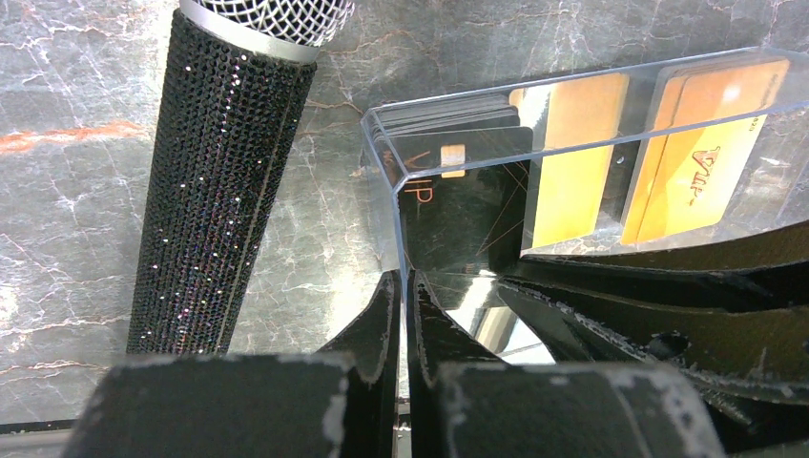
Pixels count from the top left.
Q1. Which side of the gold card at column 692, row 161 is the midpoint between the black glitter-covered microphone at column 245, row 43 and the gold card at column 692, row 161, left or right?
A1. left

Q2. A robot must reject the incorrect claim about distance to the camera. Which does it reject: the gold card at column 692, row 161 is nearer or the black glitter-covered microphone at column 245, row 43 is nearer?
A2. the gold card is nearer

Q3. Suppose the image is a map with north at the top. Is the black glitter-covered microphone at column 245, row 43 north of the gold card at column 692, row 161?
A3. yes

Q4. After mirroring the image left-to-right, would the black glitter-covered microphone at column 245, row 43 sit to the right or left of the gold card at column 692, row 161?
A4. right

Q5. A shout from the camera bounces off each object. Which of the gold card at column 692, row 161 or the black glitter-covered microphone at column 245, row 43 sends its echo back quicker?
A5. the black glitter-covered microphone

